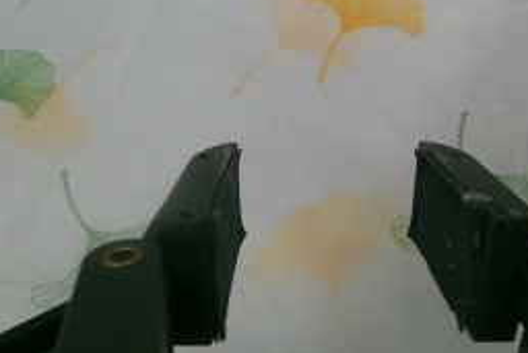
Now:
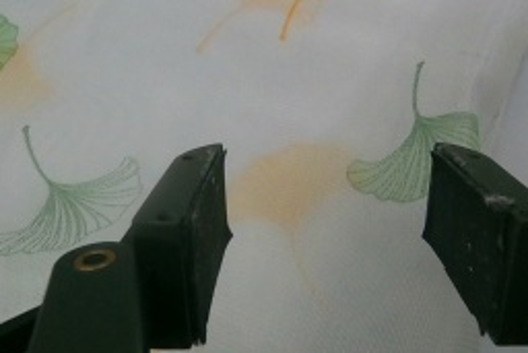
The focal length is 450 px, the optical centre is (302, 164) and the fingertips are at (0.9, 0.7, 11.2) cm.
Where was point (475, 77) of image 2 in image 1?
[524, 129]
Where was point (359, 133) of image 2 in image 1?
[403, 186]
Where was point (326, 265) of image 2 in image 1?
[372, 324]
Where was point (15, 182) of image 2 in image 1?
[55, 229]
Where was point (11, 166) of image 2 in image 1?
[50, 211]
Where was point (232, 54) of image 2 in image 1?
[268, 98]
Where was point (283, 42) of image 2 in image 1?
[321, 86]
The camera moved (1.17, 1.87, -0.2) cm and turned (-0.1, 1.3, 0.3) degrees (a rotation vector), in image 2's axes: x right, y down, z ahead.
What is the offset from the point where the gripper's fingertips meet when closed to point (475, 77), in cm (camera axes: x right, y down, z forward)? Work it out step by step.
In image 1: (524, 129)
Lens distortion: small
Corrected for the turn = (524, 129) rotated by (0.1, -1.3, -0.3) degrees = (511, 127)
Parallax in y = 127 - 77 = 50 px
Pixels from centre = 127 - 164 = -37 px
Depth = (focal length * move down - pixels from centre * move ahead) / parallax = (450 * 1.87 - (-37) * (-0.2)) / 50 = (841.5 - 7.4) / 50 = 834.1 / 50 = 16.7 cm
Right of the camera = (x - centre x) * depth / focal length = (475 - 302) * 16.7 / 450 = 6.4 cm
Down from the camera = (y - centre y) * depth / focal length = (77 - 164) * 16.7 / 450 = -3.2 cm
Offset = (right, down, depth) - fingertips = (6.4, -3.2, 16.7) - (0.9, 0.7, 11.2) = (5.5, -3.9, 5.5) cm
Between the fingers? no
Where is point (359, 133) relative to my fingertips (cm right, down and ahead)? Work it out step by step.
In image 1: (403, 186)
Lens distortion: small
Corrected for the turn = (403, 186) rotated by (0.1, -1.3, -0.3) degrees = (392, 185)
Parallax in y = 185 - 133 = 52 px
Pixels from centre = 185 - 164 = 21 px
Depth = (focal length * move down - pixels from centre * move ahead) / parallax = (450 * 1.87 - 21 * (-0.2)) / 52 = (841.5 - (-4.2)) / 52 = 845.7 / 52 = 16.3 cm
Right of the camera = (x - centre x) * depth / focal length = (359 - 302) * 16.3 / 450 = 2.1 cm
Down from the camera = (y - centre y) * depth / focal length = (133 - 164) * 16.3 / 450 = -1.1 cm
Offset = (right, down, depth) - fingertips = (2.1, -1.1, 16.3) - (0.9, 0.7, 11.2) = (1.2, -1.8, 5.1) cm
Between the fingers? no
